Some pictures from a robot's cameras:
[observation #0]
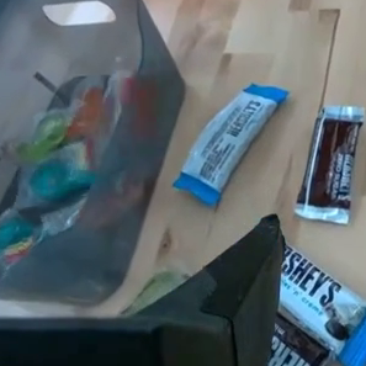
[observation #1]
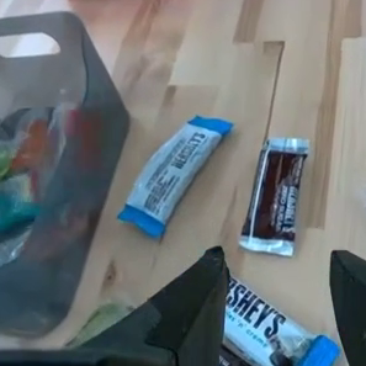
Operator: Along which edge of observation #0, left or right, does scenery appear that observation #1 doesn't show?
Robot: left
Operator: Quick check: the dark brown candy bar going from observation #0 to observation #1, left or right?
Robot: left
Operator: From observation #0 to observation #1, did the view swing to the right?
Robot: yes
